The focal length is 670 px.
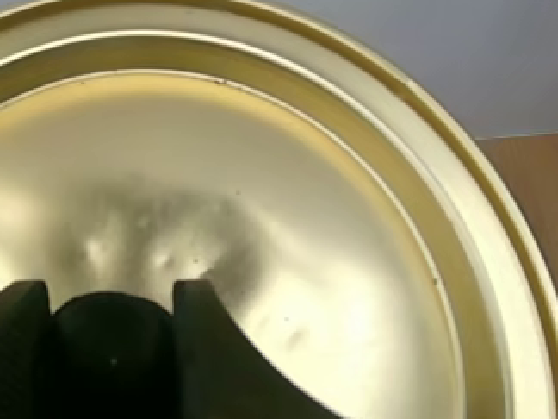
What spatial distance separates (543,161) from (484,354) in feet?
1.262

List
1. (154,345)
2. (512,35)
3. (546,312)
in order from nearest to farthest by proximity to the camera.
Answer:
(154,345)
(546,312)
(512,35)

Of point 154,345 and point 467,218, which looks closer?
point 154,345

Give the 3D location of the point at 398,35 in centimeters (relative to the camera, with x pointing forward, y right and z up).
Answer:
(41.0, 7.2, 10.6)

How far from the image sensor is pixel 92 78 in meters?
0.153

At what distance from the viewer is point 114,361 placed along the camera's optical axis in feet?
0.359

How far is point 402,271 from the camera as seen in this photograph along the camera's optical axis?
0.474ft

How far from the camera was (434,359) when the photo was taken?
0.461 feet

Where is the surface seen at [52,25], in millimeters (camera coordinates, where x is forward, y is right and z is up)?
(148, -53, 43)

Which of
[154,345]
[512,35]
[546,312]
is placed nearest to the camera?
[154,345]

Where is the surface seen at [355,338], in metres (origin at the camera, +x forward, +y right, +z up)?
(0.142, 0.015, -0.026)

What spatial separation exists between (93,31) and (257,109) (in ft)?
0.137

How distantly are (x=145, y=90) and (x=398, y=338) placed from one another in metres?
0.077

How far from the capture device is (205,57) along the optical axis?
0.495ft

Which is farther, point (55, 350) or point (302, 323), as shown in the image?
point (302, 323)

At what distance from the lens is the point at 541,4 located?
38.7 cm

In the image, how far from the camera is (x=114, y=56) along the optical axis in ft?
0.494

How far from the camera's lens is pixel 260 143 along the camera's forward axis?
0.495 feet

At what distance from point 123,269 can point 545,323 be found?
0.083 meters

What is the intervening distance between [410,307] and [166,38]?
0.078 m

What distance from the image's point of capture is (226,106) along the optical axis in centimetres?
15.3

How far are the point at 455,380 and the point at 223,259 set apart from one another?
0.051 metres

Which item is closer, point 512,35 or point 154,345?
point 154,345
